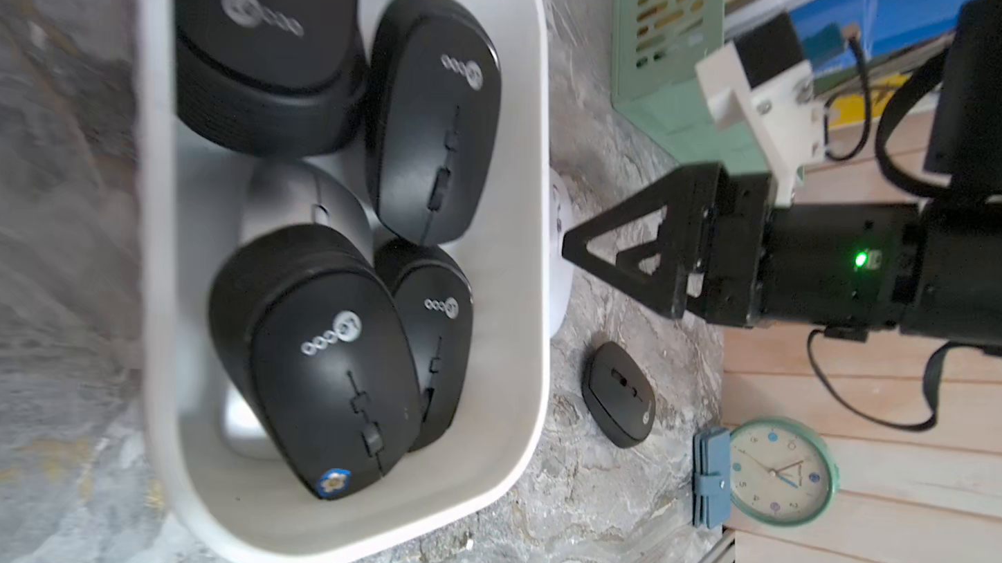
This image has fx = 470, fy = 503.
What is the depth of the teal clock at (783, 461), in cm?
53.6
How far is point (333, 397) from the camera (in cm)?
15.5
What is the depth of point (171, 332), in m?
0.111
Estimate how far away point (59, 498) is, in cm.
14.6
